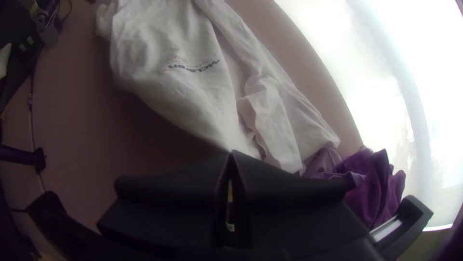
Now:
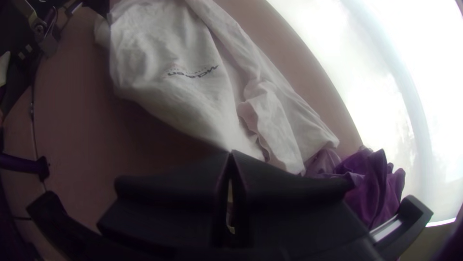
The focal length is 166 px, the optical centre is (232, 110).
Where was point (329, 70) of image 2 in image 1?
[331, 69]
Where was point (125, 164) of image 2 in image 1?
[122, 156]
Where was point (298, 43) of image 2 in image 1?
[301, 40]
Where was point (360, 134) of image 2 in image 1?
[360, 134]
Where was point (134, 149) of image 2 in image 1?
[132, 142]
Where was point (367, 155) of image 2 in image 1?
[369, 155]
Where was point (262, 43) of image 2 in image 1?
[265, 39]
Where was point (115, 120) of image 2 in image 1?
[114, 111]
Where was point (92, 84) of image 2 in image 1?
[92, 75]
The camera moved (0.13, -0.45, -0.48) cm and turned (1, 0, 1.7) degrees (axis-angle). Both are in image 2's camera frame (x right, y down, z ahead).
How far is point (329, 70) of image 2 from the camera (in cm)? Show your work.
In image 1: (331, 69)
Lens distortion: too large to triangulate
Estimated depth ≈ 41.4 cm
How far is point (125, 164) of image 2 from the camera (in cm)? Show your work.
In image 1: (122, 156)
Lens distortion: too large to triangulate
Estimated depth ≈ 22.2 cm
